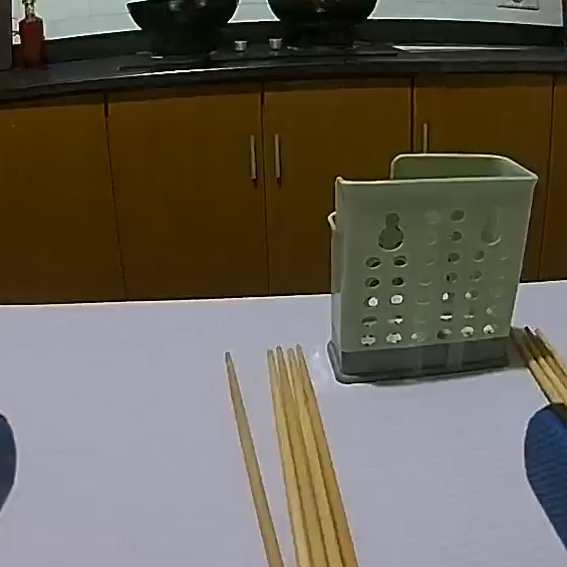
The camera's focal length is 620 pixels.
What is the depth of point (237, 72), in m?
1.443
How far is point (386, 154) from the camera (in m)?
1.557
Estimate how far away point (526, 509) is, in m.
0.292
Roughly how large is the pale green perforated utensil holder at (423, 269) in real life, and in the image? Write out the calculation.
Real size ≈ 16.1 cm
Edge pixels: (430, 377), (434, 153)
Size in pixels = sqrt((434 - 430)^2 + (377 - 153)^2) = 224 px
